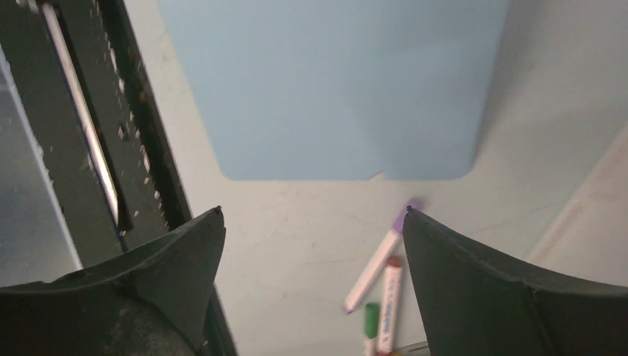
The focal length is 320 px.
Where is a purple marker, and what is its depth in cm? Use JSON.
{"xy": [375, 265], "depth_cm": 29.2}
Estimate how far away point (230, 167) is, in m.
0.30
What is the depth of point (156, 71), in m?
0.30
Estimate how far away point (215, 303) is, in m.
0.34
